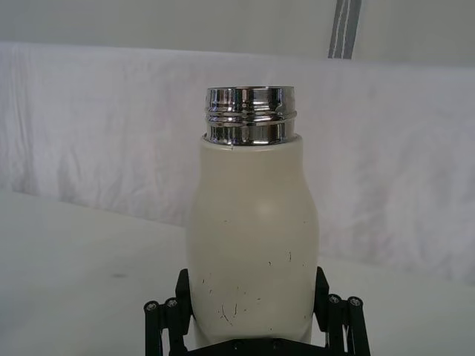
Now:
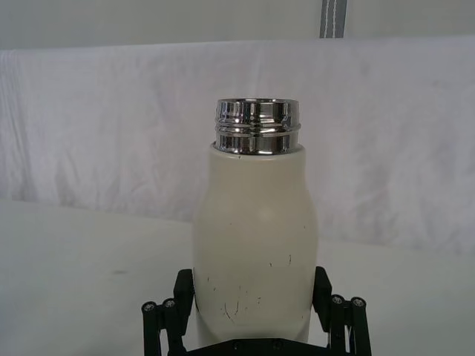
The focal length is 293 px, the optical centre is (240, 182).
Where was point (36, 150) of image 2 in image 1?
[40, 144]
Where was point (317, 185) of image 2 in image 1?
[316, 201]
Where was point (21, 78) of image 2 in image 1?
[31, 71]
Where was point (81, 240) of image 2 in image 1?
[80, 239]
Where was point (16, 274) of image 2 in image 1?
[15, 271]
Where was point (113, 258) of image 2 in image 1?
[112, 260]
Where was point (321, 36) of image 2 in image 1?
[330, 56]
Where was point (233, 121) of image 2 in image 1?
moved
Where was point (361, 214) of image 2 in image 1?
[357, 233]
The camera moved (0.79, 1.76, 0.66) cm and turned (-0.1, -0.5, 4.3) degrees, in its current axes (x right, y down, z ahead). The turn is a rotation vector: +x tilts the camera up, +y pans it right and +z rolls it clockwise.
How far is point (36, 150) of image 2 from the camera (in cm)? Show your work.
In image 1: (40, 144)
Lens distortion: small
Corrected for the turn = (40, 144) rotated by (0.1, 0.5, -4.3) degrees = (41, 159)
Disparity in y = 159 - 150 = 9 px, too small to triangulate
Estimated depth ≈ 64.2 cm
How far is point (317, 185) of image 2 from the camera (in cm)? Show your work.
In image 1: (316, 201)
Lens distortion: small
Corrected for the turn = (316, 201) rotated by (0.1, 0.5, -4.3) degrees = (320, 195)
Disparity in y = 195 - 185 = 10 px
Pixels from centre = 195 - 182 = 13 px
Depth = (focal length × move down - pixels from centre × move ahead) / disparity = (293 × 1.76 - 13 × 0.66) / 10 = (515.68 - 8.58) / 10 = 507.1 / 10 = 50.7 cm
